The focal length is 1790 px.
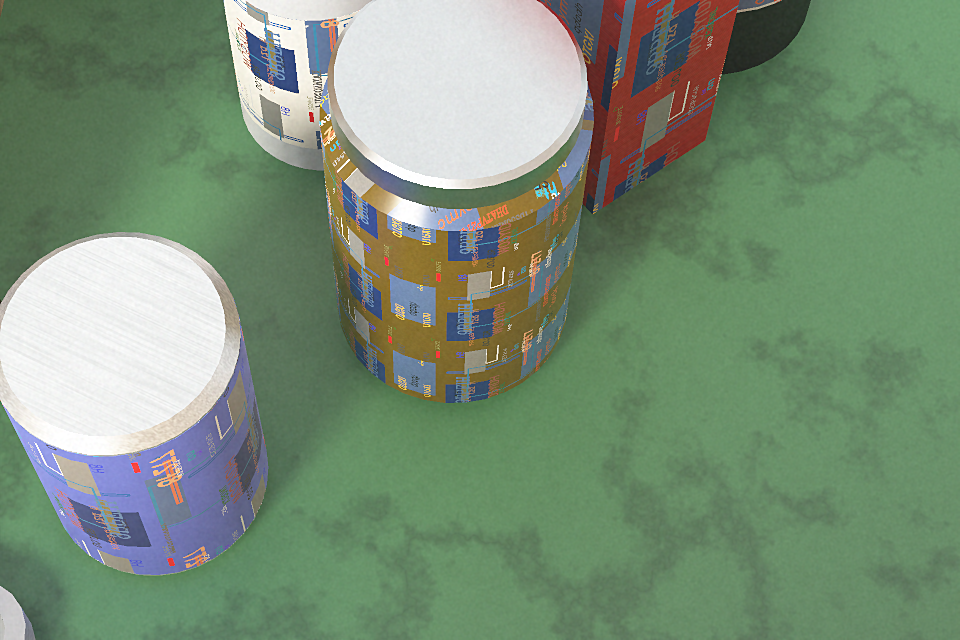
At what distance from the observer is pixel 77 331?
1.728ft

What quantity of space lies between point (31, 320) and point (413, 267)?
0.378 ft

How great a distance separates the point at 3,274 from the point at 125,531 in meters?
0.14

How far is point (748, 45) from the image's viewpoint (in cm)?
69.5

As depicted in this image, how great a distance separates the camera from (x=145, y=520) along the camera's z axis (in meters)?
0.56

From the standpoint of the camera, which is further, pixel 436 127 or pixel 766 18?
pixel 766 18

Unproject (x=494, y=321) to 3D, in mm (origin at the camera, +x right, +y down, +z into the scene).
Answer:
(5, 0, 583)

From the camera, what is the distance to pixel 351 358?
647 millimetres

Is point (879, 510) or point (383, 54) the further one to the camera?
point (879, 510)

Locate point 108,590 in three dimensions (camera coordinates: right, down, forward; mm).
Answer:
(-125, 91, 605)

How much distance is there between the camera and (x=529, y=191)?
53.0cm

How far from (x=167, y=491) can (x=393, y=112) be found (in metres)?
0.13

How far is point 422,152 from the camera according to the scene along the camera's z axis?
51.7cm

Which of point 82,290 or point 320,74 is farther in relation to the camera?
point 320,74

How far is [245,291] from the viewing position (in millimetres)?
659

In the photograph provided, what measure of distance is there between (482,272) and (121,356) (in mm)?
112

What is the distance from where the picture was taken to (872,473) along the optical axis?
2.072 feet
